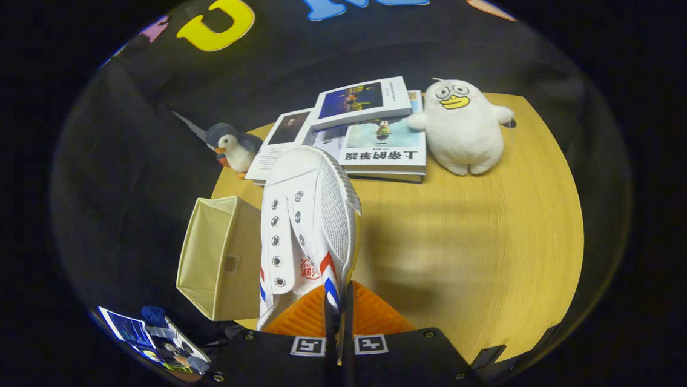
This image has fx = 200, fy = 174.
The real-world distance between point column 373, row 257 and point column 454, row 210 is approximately 18.3cm.
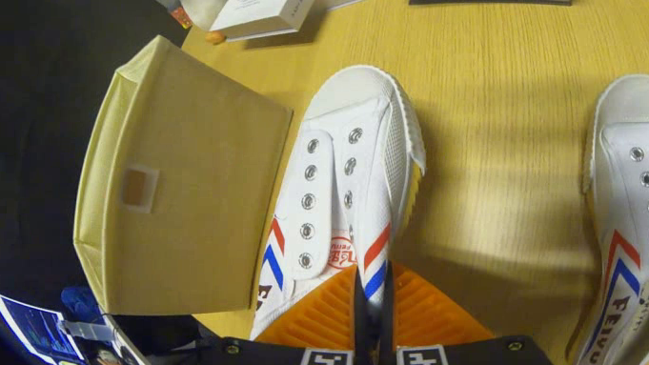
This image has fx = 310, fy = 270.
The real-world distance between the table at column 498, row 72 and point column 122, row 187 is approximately 31.5cm.
